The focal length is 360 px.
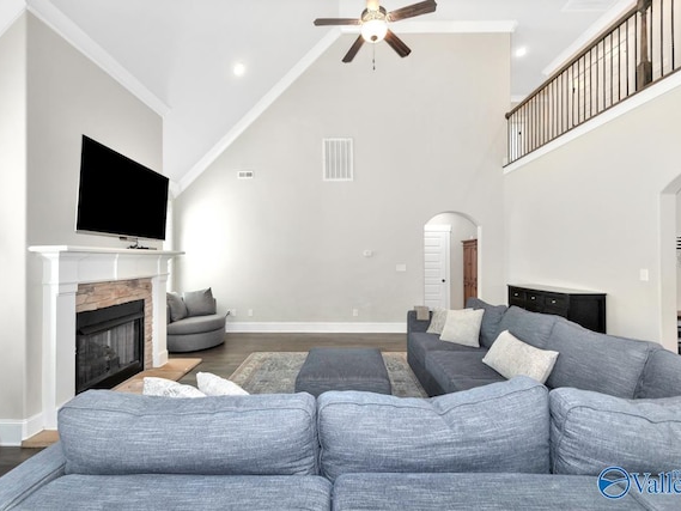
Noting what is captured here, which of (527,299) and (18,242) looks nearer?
(18,242)

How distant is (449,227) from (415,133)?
9.07 ft

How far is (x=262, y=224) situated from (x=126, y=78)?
9.86 feet

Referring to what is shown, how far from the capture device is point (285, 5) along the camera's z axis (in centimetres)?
448

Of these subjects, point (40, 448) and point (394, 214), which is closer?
point (40, 448)

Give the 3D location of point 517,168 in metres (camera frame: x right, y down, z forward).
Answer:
(2.84, -1.40, 5.81)

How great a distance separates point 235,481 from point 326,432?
0.95 feet

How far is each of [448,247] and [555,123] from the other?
142 inches

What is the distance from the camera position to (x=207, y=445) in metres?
1.05

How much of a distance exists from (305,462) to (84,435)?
66 centimetres

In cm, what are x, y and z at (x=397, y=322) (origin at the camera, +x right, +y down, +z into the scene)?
(98, 115, 620)

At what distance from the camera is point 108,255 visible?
10.8 feet

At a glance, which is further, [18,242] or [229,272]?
[229,272]

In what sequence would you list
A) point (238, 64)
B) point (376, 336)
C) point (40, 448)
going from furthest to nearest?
point (376, 336) → point (238, 64) → point (40, 448)

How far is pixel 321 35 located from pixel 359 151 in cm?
188

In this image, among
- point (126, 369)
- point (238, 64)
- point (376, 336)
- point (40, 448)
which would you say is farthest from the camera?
point (376, 336)

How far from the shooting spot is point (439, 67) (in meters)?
6.20

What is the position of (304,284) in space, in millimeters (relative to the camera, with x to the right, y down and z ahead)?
(-621, 496, 6243)

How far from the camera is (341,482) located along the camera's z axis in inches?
40.2

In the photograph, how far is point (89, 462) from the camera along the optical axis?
1.07 m

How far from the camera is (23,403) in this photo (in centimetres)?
259

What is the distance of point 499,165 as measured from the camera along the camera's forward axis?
6.24m

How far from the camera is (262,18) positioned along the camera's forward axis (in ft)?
14.5
